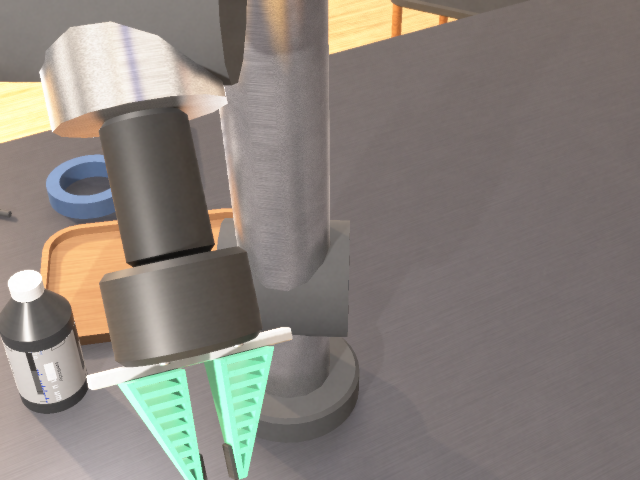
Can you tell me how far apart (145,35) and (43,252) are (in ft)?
2.437

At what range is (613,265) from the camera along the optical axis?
1070 millimetres

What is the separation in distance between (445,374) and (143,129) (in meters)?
0.607

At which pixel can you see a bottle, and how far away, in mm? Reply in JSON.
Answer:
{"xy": [42, 345], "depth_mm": 843}

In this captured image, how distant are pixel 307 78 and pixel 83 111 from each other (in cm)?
24.9

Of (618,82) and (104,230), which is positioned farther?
(618,82)

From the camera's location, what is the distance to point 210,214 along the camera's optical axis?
113.0 centimetres

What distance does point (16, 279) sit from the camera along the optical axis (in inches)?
32.94

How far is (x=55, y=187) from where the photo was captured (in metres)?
1.157

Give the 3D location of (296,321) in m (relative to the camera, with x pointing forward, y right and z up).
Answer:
(0.788, -0.020, -0.071)

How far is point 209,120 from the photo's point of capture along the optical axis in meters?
1.326

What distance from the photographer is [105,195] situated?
1.143 m

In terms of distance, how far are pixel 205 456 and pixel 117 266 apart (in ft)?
0.990

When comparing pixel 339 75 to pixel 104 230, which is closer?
pixel 104 230

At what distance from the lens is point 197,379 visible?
36.80 inches

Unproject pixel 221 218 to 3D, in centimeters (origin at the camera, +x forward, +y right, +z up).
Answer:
(113.7, -12.3, 2.7)

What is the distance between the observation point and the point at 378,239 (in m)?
1.110
